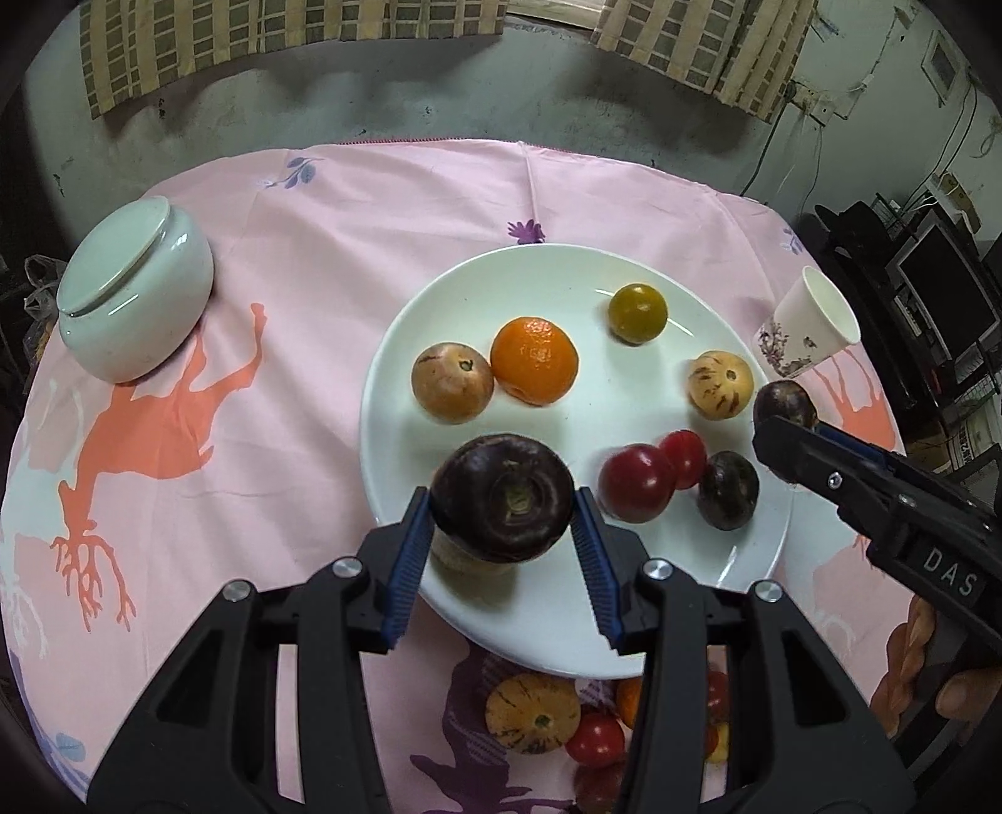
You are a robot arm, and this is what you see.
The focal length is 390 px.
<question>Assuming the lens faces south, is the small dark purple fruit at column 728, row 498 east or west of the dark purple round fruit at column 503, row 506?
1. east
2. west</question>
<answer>2</answer>
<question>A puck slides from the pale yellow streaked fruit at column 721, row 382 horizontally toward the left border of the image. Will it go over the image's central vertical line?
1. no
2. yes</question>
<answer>2</answer>
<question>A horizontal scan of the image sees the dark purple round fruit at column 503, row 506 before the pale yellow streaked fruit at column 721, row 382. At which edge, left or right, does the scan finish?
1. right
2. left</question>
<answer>1</answer>
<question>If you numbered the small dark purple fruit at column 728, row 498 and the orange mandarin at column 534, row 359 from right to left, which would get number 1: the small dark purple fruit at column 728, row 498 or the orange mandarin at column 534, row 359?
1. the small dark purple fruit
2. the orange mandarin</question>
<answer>1</answer>
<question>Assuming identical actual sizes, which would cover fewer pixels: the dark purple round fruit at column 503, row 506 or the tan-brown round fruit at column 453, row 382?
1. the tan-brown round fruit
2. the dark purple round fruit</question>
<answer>1</answer>
